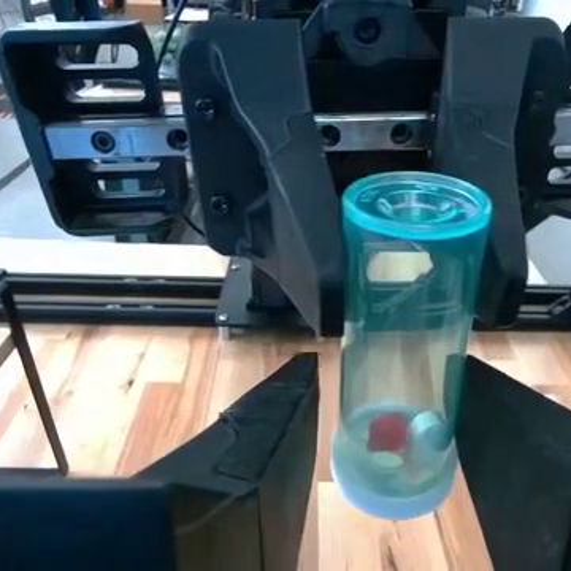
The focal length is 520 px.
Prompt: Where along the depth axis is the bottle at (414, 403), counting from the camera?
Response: 0.094m.

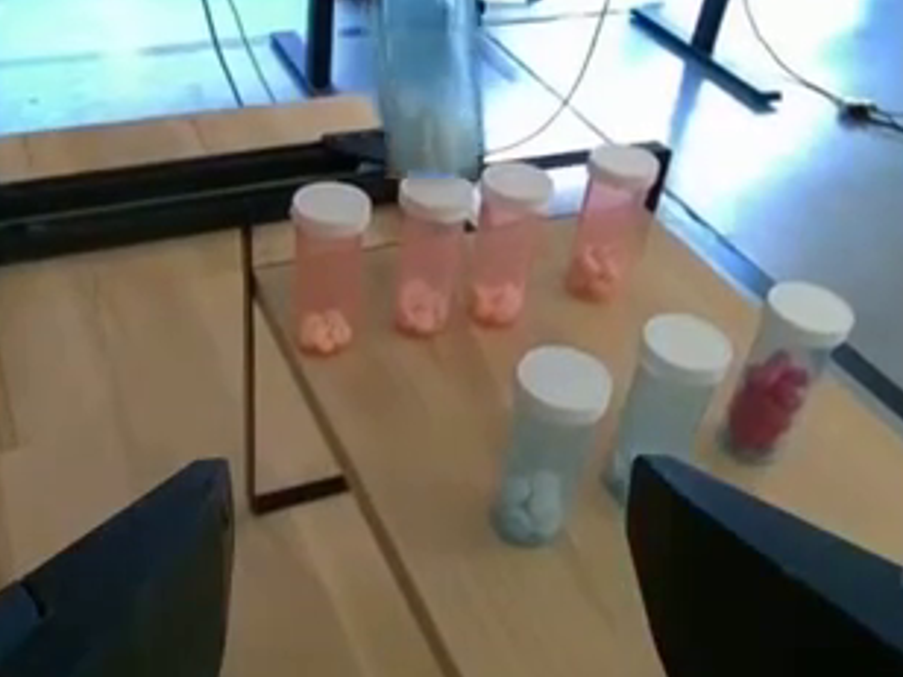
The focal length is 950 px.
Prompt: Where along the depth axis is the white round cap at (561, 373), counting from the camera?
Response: 0.269m.

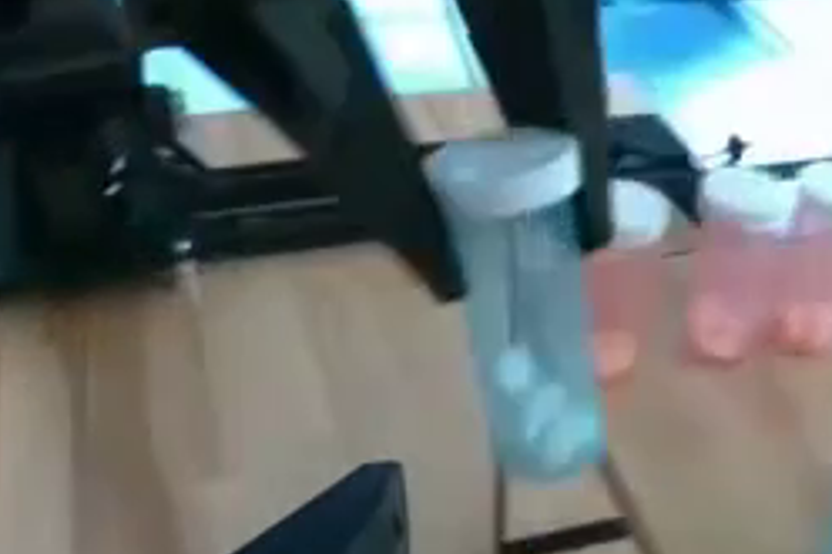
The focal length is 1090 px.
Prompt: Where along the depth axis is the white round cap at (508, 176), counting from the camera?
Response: 0.186m.

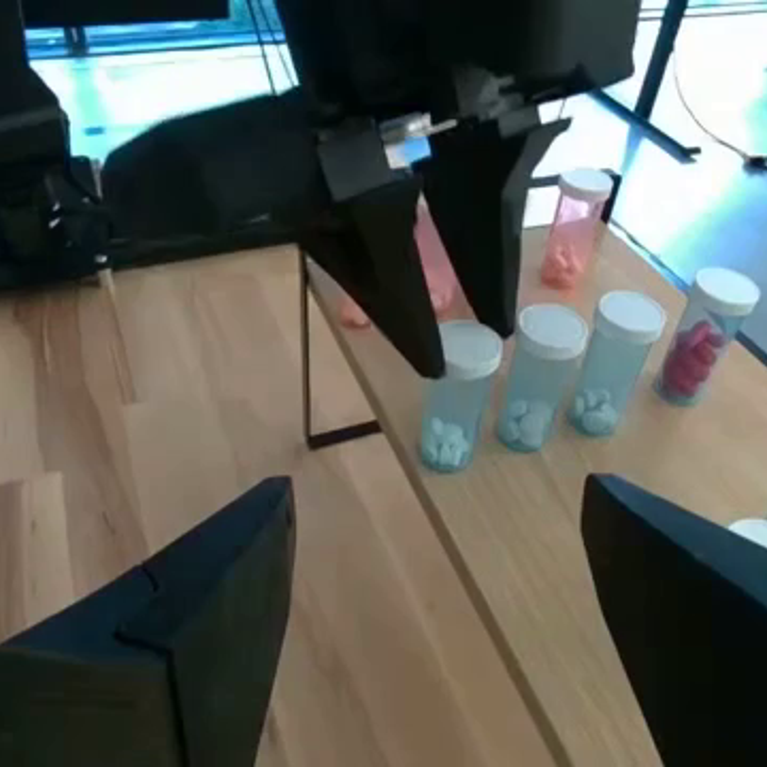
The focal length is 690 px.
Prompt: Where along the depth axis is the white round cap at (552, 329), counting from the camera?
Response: 0.263m.

